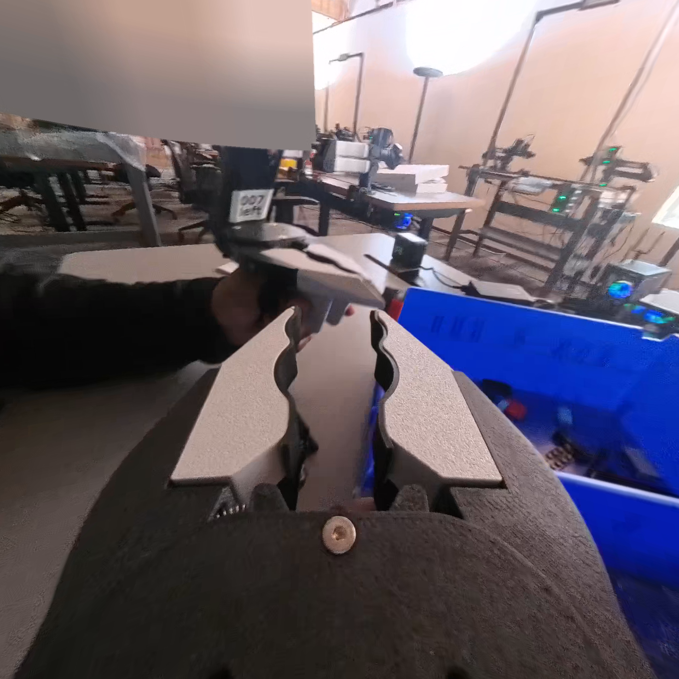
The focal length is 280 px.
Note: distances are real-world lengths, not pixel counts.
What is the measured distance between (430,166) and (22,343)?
1.93 metres

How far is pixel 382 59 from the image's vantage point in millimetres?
4301

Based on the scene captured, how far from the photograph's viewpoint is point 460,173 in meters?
3.91

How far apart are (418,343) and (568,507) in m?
0.06

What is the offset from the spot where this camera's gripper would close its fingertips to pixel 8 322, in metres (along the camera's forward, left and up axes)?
(0.077, 0.265, -0.001)

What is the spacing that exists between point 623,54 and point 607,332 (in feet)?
13.01

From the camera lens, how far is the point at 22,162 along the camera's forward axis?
1.55 metres

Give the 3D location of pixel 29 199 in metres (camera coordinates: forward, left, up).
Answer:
(2.763, 3.007, 1.353)

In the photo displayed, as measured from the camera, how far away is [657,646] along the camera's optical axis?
0.17 m

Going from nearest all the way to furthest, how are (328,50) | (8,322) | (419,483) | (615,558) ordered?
1. (419,483)
2. (615,558)
3. (8,322)
4. (328,50)

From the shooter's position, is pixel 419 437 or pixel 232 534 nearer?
pixel 232 534

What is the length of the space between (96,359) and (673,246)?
384.4 cm

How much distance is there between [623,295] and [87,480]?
3008 mm

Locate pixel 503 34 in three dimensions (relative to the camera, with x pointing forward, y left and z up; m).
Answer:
(3.151, -1.809, 3.374)

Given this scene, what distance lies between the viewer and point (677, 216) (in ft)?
8.40

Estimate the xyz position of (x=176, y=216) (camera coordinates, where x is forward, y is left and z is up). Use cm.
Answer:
(344.7, 196.6, 149.1)

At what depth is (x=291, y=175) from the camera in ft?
6.04

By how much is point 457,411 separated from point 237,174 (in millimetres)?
238

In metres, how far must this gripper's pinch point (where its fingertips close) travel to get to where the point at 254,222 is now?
0.17

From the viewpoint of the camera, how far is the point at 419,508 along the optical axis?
5.8 centimetres

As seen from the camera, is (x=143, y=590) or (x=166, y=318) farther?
(x=166, y=318)

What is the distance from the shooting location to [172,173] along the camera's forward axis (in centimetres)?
433.0

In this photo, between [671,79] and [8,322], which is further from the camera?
[671,79]

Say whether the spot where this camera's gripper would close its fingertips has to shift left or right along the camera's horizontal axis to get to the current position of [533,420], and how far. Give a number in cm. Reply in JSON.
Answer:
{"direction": "right", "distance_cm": 21.5}

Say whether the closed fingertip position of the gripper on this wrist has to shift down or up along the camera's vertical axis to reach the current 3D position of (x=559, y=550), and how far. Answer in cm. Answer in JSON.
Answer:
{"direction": "down", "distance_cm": 5.4}

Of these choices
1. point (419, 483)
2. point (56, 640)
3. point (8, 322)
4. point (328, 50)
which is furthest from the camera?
point (328, 50)

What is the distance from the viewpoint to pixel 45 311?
237mm
